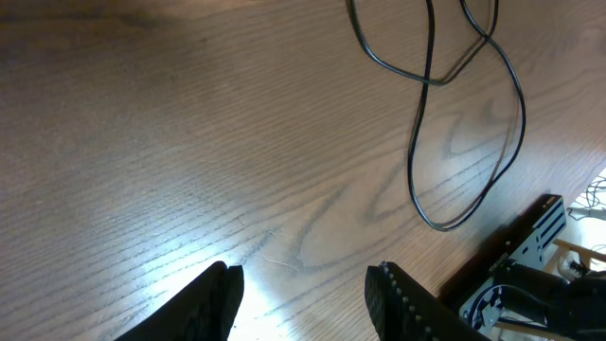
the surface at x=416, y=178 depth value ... 355 mm
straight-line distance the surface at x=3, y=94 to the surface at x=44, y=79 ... 22 mm
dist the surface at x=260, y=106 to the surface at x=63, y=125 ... 136 mm
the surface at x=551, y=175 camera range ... 519 mm
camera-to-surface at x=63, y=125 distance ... 195 mm
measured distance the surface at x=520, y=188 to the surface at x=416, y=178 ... 237 mm
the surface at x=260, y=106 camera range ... 258 mm
